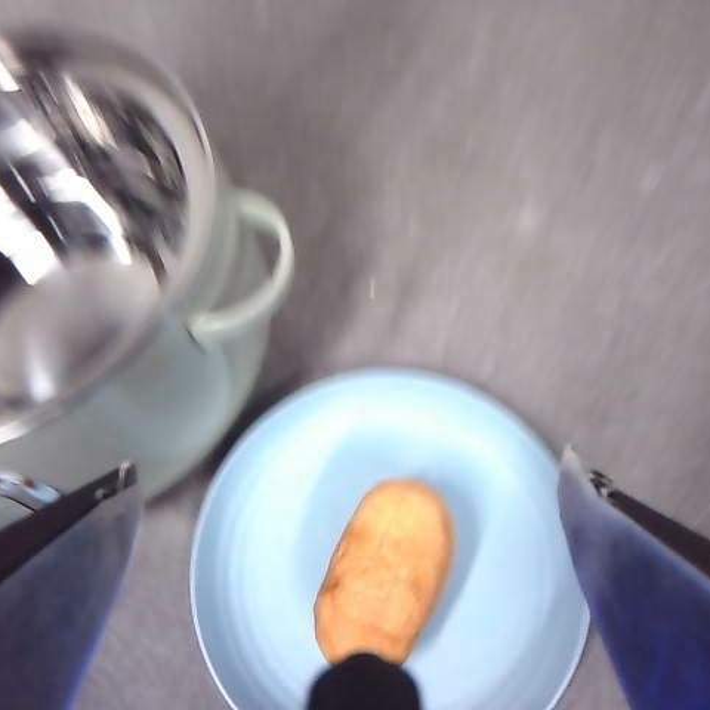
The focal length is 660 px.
The scene depth at the potato at (386,568) is 30 centimetres.
The object referred to as the potato at (386,568) is roughly 8 centimetres long.
The potato at (386,568) measures 5 centimetres across.
